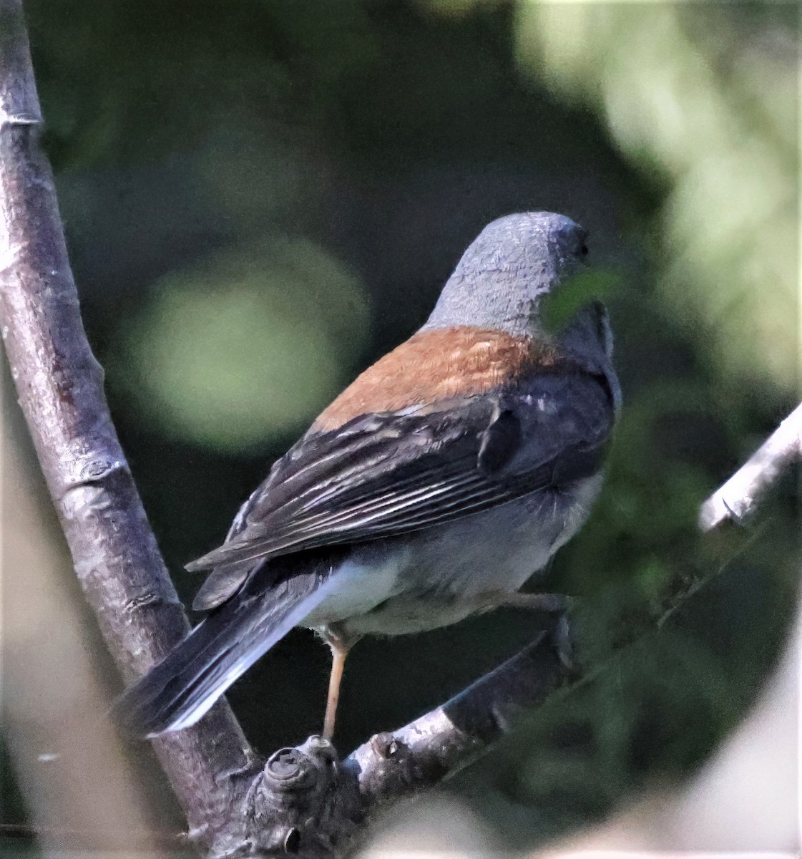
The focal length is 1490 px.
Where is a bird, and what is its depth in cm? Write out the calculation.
Position in the image: (416, 482)
Endpoints: (158, 735), (596, 301)
Size in pixels = sqrt((596 - 158)**2 + (735 - 301)**2) = 617 px
True size ~ 11.8 cm
Depth = focal length * true size / size in pixels = 1490 * 11.8 / 617 = 28.5 cm
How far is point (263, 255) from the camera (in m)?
0.299
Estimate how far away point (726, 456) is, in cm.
24.8
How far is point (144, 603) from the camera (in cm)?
29.2
